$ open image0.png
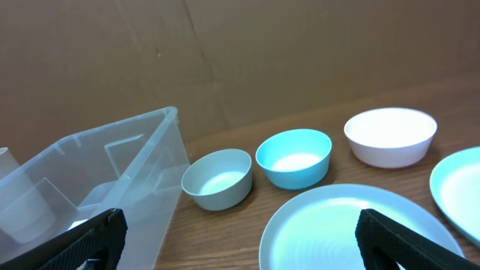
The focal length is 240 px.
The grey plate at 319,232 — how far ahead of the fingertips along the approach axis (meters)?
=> 0.142 m
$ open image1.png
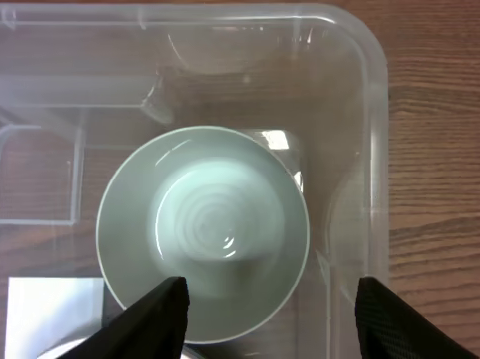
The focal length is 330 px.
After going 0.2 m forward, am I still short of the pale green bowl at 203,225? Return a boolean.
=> false
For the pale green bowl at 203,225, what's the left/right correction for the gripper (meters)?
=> left by 0.045 m
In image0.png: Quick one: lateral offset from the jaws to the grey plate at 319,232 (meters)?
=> right by 0.096 m
